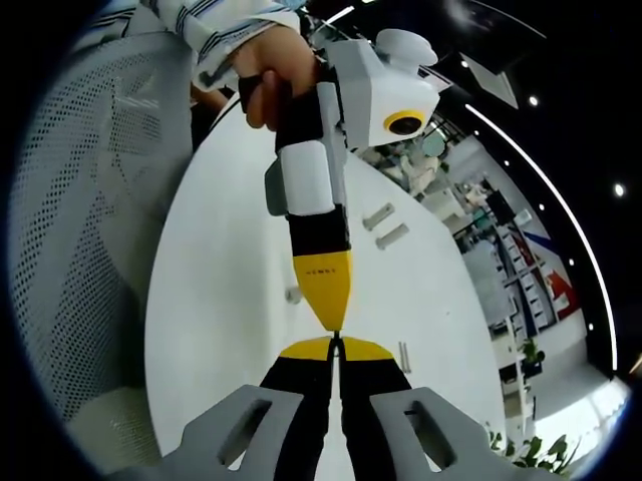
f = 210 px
Determine the distance from the surface at x=399, y=96 to the surface at x=355, y=295. Tell me briefly.
Answer: 24.4 centimeters or so.
Quick one: depth of the surface at x=399, y=96? Tell me briefly.
Answer: Looks like 9.1 centimeters.
What's the depth to the surface at x=479, y=268? Tell me briefly.
Answer: The camera is 93.7 centimeters from the surface at x=479, y=268.
Compute the depth of the surface at x=355, y=295 in camera coordinates. Tell me briefly.
Answer: Maybe 28.4 centimeters.
Would you say the surface at x=419, y=99 or the surface at x=215, y=268 is farther from the camera? Tell me briefly.
Answer: My answer is the surface at x=215, y=268.
Need depth of the surface at x=432, y=221 from the camera. Tell me briefly.
Answer: Roughly 85.1 centimeters.
